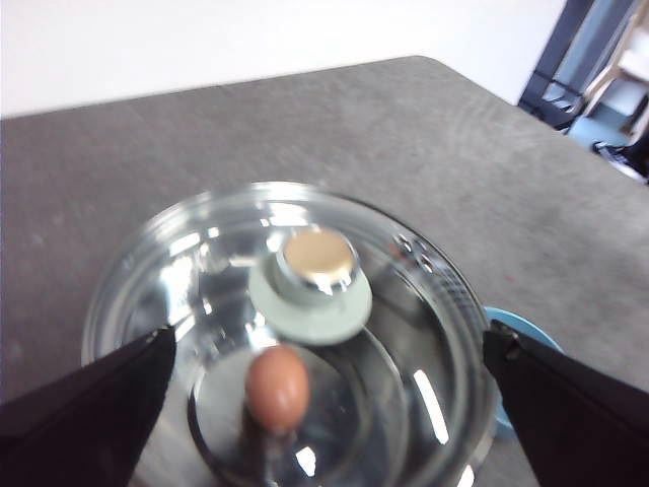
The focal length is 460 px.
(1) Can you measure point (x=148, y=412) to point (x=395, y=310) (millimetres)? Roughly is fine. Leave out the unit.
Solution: 271
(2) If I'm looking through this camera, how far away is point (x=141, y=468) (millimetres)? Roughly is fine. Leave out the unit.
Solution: 210
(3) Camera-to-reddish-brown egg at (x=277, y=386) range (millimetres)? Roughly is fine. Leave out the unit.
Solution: 306
